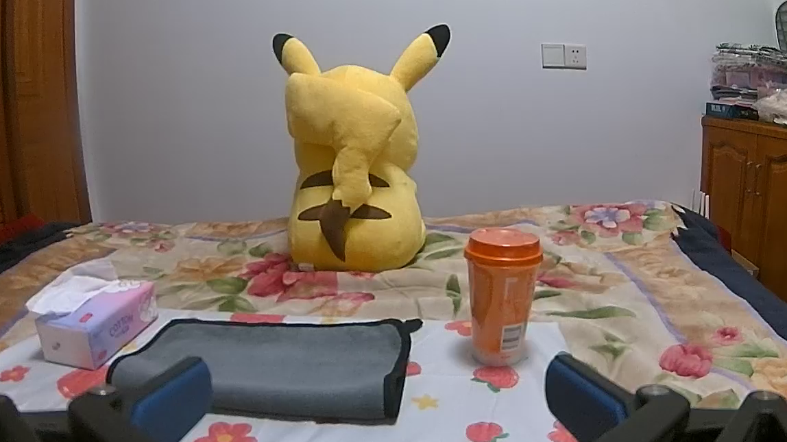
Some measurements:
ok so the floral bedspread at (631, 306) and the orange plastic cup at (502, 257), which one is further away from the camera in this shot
The floral bedspread.

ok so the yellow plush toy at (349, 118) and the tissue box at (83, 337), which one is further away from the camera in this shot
The yellow plush toy.

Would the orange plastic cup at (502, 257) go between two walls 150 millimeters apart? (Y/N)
Y.

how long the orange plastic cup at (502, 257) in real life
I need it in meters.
Around 0.144 meters.

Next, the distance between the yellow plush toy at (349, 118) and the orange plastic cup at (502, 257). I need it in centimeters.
Around 40.1 centimeters.

